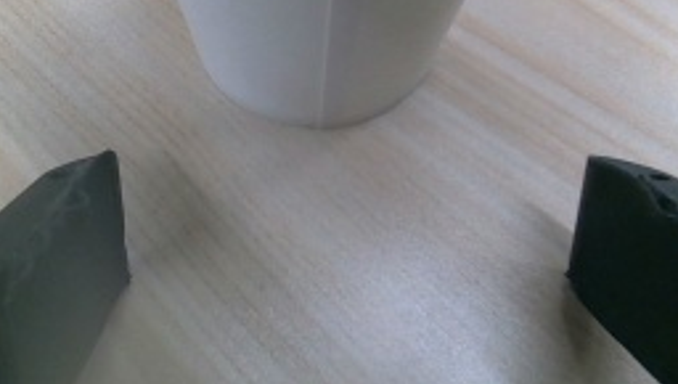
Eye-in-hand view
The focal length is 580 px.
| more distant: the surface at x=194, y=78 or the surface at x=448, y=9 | the surface at x=194, y=78 |
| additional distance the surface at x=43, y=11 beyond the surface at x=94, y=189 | 0.048 metres |
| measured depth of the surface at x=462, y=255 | 0.108 metres |
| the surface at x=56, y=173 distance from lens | 0.077 metres |
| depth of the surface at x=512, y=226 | 0.111 metres |
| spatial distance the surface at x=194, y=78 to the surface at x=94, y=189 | 0.049 metres |
